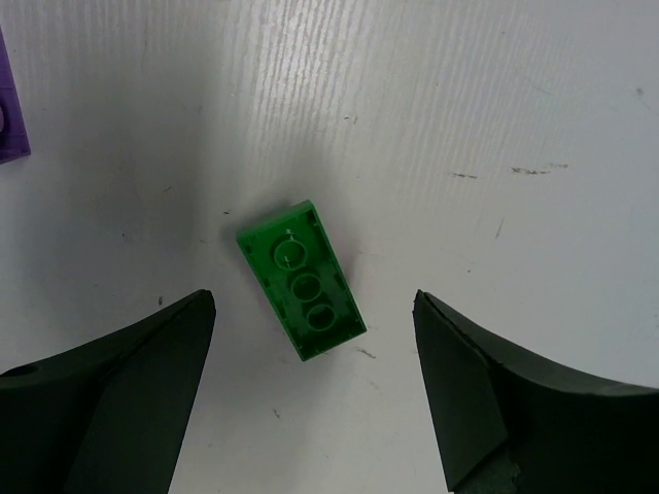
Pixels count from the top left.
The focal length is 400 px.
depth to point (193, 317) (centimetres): 12.5
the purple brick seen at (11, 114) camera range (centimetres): 14.3
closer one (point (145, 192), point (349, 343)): point (145, 192)
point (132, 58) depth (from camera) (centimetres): 14.6
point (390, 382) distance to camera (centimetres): 23.6
